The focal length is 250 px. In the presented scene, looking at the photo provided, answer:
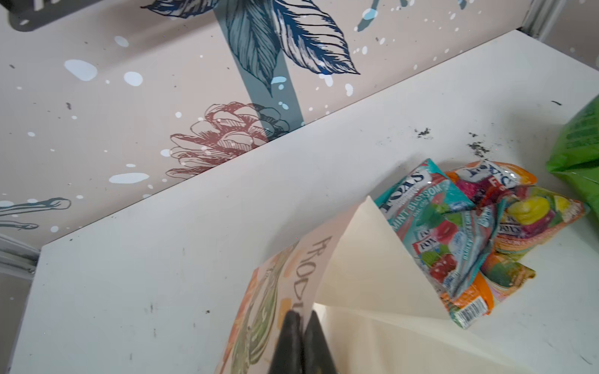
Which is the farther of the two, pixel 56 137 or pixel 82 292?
pixel 82 292

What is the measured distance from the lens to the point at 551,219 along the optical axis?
0.992ft

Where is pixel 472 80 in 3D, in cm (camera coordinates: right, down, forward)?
(35.1, -20.2, 50.4)

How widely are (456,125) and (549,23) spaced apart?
1.191ft

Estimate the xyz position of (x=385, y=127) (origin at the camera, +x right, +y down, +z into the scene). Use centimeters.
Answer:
(16.9, -10.9, 48.9)

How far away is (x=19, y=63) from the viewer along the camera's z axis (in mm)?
322

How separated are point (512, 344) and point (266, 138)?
0.484 metres

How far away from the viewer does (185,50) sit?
1.248ft

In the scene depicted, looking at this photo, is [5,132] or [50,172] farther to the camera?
[50,172]

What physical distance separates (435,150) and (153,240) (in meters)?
0.531

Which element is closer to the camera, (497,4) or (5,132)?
(5,132)

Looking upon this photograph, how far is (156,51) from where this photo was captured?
36.7 cm

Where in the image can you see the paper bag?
(372, 270)

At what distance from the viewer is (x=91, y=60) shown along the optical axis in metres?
0.347

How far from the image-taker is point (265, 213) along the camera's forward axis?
44.7cm

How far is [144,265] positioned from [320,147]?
0.378 meters

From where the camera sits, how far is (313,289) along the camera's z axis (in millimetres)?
94

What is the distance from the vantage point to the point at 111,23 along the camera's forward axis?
0.327 meters
